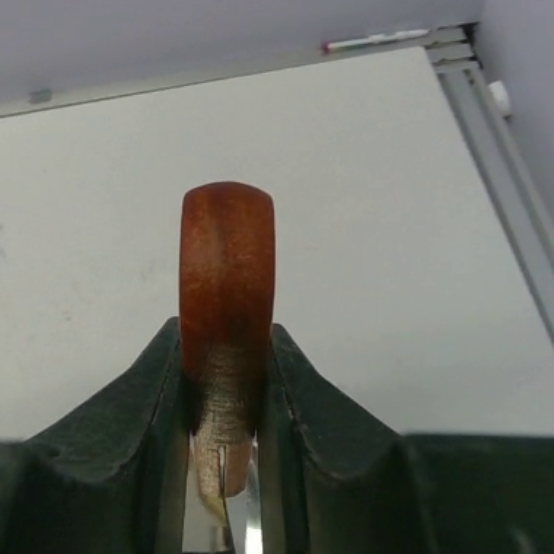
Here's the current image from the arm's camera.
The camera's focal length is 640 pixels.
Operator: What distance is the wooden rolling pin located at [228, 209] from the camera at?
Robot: 10.3 cm.
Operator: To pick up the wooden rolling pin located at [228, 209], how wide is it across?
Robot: 1.5 cm.
